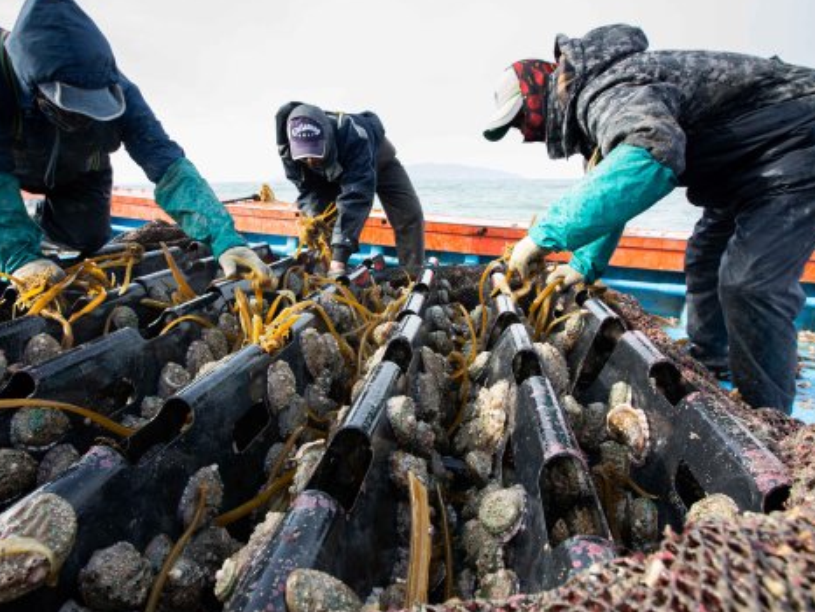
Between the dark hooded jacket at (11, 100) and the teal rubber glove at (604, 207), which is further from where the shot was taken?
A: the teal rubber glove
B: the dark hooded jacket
B

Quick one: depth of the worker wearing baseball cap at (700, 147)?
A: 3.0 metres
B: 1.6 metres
B

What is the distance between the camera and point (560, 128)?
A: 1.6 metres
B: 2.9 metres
A

